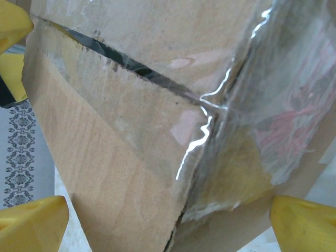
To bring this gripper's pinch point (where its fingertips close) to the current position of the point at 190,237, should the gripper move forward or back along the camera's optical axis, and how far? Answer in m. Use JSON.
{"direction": "back", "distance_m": 0.029}

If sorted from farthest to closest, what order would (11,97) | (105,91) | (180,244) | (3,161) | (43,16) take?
(3,161), (11,97), (43,16), (105,91), (180,244)

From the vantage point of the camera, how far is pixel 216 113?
5.0cm

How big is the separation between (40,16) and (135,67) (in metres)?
0.14

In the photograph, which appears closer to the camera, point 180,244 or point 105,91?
point 180,244

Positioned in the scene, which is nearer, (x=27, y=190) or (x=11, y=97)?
(x=11, y=97)

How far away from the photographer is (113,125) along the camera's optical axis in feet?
0.26

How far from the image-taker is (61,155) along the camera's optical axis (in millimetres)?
113

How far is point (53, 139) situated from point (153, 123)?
87 millimetres

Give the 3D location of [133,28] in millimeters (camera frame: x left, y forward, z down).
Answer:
(13, 75, -36)

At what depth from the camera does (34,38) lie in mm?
169

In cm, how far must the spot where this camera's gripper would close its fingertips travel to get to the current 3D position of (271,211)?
4.7

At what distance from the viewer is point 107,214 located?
79 millimetres

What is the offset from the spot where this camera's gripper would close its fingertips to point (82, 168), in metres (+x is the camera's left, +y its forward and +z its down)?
(0.040, 0.002, -0.017)

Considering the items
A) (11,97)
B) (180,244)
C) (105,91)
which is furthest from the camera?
(11,97)

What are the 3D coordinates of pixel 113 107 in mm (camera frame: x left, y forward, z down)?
(21, 79, -8)

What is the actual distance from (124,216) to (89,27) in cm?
8.5

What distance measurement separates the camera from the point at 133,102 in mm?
71

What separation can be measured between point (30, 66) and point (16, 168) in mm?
584

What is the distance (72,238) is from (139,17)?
0.54 meters

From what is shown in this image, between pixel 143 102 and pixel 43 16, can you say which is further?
pixel 43 16

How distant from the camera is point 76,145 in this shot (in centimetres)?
10.0

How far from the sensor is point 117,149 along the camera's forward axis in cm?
7.6

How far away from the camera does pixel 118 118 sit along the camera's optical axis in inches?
3.01

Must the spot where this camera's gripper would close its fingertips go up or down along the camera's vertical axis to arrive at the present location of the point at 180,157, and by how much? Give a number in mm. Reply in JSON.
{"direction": "up", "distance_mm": 27}

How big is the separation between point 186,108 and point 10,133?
0.75 metres

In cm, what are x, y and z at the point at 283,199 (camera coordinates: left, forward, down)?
(-4.8, 8.6, 3.0)
